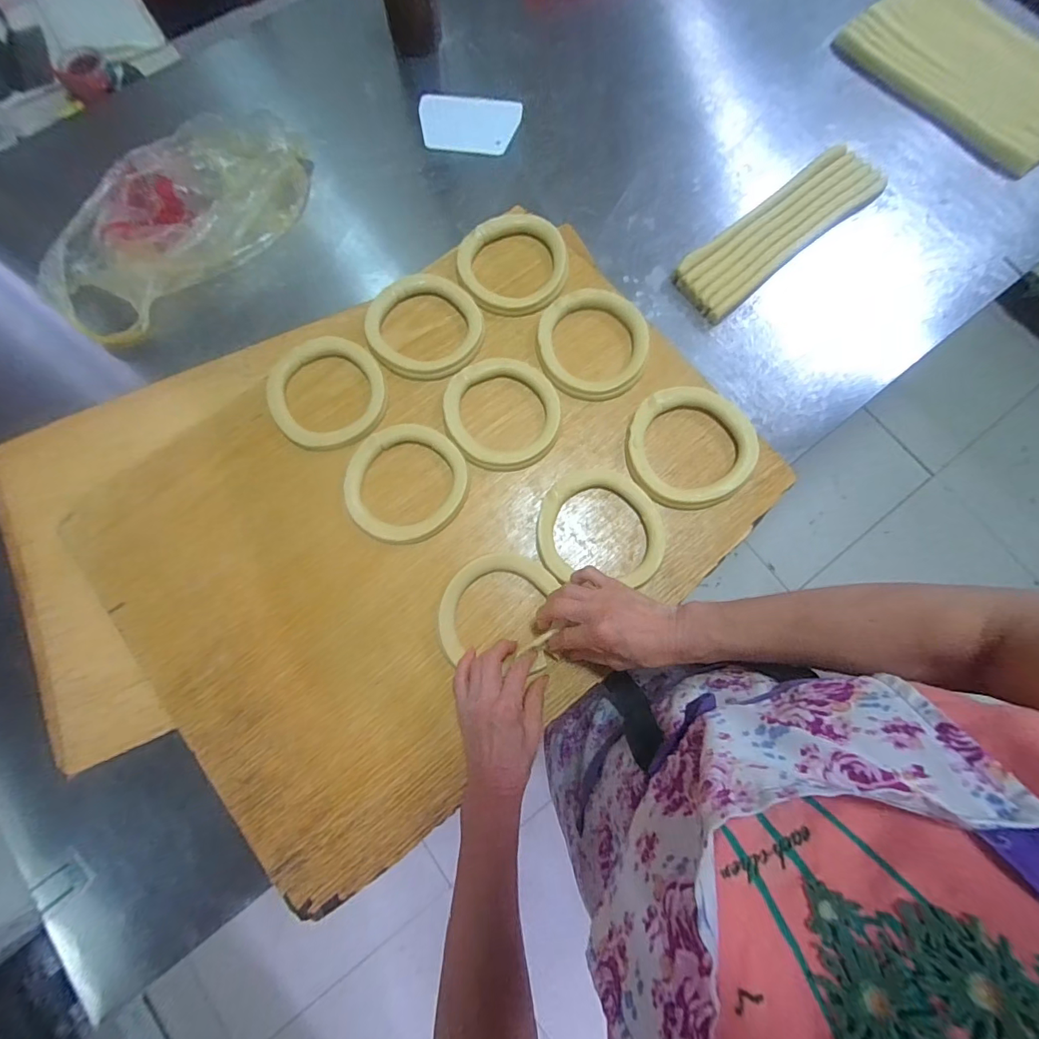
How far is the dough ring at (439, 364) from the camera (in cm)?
58.3
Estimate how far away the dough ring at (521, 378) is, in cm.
55.4
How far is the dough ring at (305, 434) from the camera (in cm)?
56.5
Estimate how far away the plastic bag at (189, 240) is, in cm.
59.8
